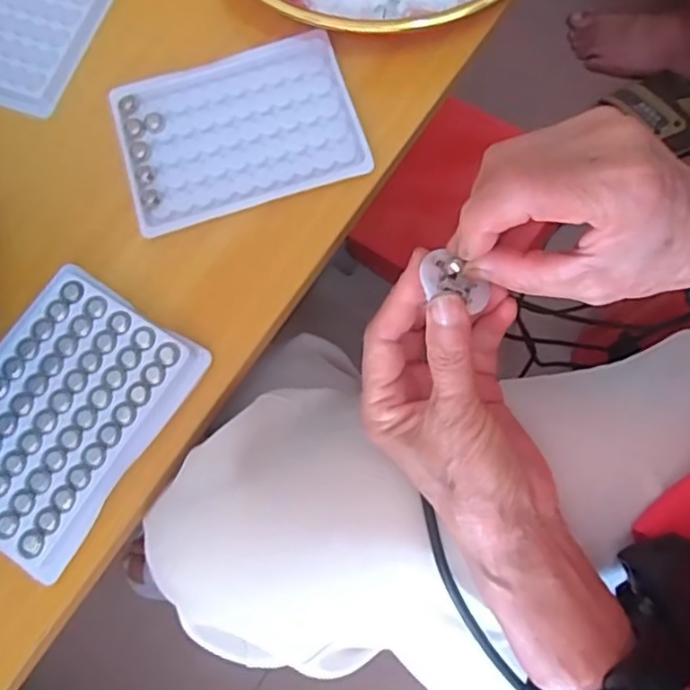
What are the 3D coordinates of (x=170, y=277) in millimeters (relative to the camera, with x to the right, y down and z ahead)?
(-92, -36, 340)

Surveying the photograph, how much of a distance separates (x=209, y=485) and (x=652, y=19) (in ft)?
2.90

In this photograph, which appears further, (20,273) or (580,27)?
(580,27)

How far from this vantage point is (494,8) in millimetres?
348

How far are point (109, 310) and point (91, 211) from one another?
0.226 ft

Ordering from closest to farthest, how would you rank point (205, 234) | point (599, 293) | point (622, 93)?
1. point (599, 293)
2. point (205, 234)
3. point (622, 93)

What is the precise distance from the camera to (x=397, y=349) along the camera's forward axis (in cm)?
28.3

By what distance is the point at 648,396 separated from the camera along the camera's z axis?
35.5 cm

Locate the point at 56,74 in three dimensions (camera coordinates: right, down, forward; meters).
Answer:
(-0.166, -0.157, 0.368)

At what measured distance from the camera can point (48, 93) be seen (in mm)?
368

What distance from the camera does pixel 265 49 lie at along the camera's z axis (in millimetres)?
365

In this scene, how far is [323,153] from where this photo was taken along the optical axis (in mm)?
350

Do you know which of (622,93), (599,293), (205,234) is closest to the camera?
(599,293)

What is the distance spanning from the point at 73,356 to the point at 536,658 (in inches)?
9.91

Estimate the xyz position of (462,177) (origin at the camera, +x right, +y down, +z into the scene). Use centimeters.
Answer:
(14.8, -21.2, 78.7)

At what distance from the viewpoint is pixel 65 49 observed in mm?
370

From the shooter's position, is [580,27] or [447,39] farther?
[580,27]

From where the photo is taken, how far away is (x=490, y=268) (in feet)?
0.86

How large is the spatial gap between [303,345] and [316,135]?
13.3 centimetres

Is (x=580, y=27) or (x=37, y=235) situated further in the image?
(x=580, y=27)

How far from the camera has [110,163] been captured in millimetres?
367

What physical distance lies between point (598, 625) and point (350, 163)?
0.823ft
